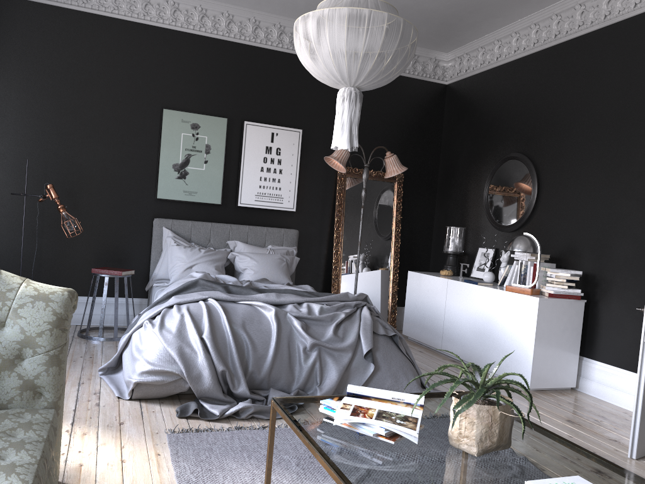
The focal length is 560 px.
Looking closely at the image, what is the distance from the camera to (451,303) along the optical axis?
637 centimetres

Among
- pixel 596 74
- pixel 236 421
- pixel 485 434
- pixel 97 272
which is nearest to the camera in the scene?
pixel 485 434

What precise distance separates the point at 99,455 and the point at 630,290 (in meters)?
4.46

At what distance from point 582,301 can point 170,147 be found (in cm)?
479

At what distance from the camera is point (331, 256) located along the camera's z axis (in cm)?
750

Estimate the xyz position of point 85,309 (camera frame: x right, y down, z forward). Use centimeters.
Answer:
(-254, 60, 601)

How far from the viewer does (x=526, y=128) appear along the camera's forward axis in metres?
6.35

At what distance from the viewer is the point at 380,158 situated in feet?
25.1

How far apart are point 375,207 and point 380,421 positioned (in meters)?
5.68

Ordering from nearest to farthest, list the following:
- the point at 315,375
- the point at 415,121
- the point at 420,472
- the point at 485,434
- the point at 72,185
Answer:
the point at 420,472 → the point at 485,434 → the point at 315,375 → the point at 72,185 → the point at 415,121

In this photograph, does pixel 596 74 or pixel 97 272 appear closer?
pixel 596 74

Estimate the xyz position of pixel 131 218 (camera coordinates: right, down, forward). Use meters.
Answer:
(-2.25, -0.40, 6.56)

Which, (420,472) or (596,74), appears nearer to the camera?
(420,472)

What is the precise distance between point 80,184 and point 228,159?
172 cm

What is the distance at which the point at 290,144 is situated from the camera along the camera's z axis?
7.13 meters

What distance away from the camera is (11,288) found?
8.59 ft

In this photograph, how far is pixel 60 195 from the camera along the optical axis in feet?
20.6

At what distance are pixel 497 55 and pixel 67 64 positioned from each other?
5019 mm

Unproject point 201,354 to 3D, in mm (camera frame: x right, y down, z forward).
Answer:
(-869, 729, 4023)

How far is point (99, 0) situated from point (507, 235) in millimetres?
5342

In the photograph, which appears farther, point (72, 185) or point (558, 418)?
point (72, 185)

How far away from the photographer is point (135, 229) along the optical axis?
259 inches

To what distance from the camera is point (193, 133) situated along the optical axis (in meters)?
6.69
